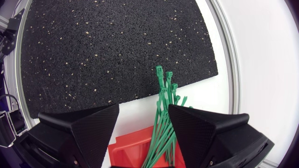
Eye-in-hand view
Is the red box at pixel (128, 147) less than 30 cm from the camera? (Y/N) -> Y
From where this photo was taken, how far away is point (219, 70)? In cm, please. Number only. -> 28.9
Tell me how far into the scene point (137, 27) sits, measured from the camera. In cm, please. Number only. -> 21.6
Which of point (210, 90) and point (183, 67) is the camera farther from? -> point (210, 90)
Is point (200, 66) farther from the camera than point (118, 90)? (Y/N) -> Y
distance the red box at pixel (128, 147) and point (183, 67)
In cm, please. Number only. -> 20.8
